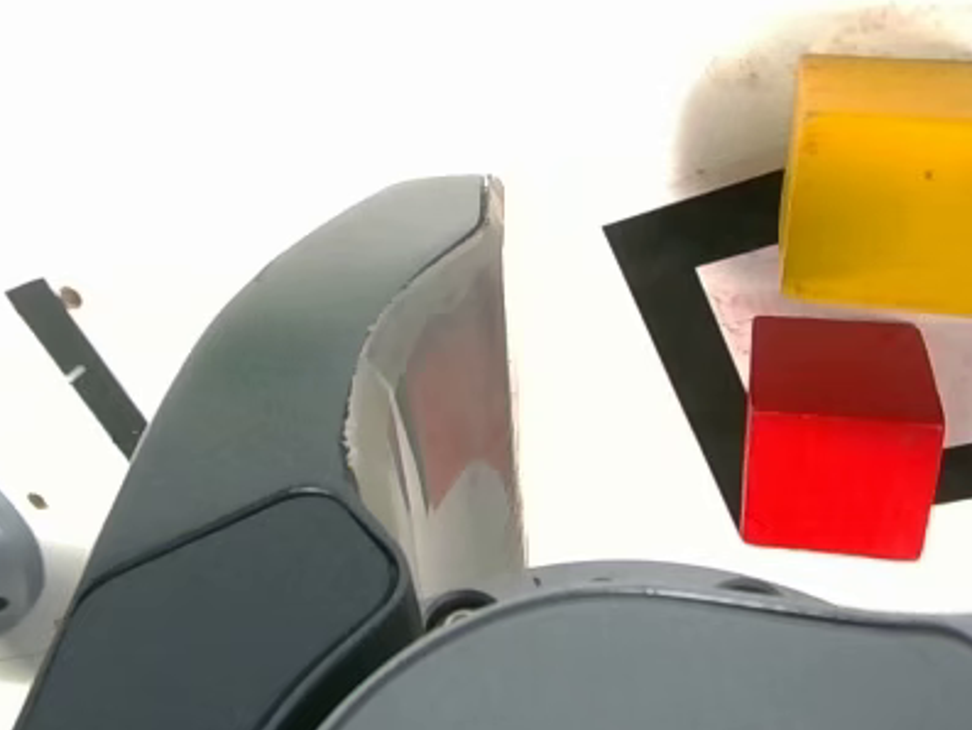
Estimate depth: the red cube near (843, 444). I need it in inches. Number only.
8.1
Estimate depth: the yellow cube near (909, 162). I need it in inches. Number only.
7.0
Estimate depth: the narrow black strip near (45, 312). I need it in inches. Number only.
12.0
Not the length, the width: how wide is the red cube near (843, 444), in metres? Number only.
0.040
